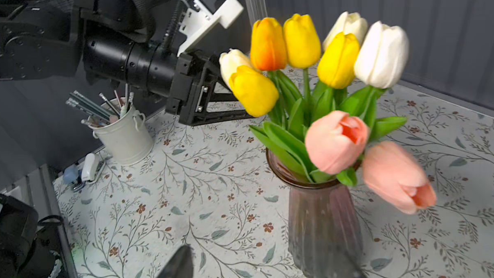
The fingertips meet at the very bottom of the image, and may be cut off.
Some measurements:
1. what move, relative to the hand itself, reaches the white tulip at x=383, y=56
3.3 inches to the right, 1.1 inches up, 5.0 inches forward
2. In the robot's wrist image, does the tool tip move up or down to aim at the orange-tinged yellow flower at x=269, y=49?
Up
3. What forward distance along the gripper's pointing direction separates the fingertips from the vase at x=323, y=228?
6.1 inches
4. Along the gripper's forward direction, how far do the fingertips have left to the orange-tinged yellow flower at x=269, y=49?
6.7 inches
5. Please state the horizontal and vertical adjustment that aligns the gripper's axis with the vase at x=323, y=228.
2.6 inches to the right, 6.5 inches down
